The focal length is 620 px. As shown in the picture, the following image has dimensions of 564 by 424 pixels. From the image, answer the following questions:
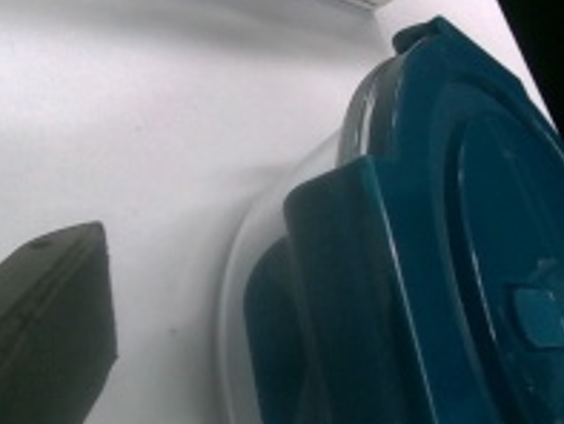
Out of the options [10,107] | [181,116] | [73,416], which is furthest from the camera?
[181,116]

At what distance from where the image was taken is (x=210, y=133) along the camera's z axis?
0.585ft

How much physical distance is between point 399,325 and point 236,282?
0.075 meters

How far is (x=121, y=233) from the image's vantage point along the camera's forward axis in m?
0.142

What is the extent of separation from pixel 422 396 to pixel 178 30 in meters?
0.135

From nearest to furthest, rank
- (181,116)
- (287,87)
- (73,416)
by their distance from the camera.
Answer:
(73,416), (181,116), (287,87)

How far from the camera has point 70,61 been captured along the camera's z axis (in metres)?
0.149

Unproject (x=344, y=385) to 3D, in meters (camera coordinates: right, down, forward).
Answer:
(0.010, 0.026, 0.094)

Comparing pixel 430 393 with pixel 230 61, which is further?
pixel 230 61

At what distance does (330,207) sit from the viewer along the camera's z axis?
0.329 ft

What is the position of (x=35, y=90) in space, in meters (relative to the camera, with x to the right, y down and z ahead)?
(-0.054, -0.027, 0.139)

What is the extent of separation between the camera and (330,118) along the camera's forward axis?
234 millimetres

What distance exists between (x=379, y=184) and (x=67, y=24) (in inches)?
3.81

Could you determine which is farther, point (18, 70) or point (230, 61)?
point (230, 61)

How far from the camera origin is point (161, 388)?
13.4 cm

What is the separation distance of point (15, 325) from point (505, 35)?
49.3cm

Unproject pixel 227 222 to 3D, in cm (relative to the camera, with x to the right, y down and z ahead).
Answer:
(-1.5, 0.3, 17.0)

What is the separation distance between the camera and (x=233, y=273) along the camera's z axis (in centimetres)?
16.2

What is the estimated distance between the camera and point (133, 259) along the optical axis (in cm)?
14.1

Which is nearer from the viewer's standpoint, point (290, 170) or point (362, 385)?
point (362, 385)

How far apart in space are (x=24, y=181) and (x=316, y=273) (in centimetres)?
6.6

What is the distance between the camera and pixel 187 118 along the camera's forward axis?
17.3 cm

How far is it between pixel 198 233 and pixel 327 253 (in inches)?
2.64
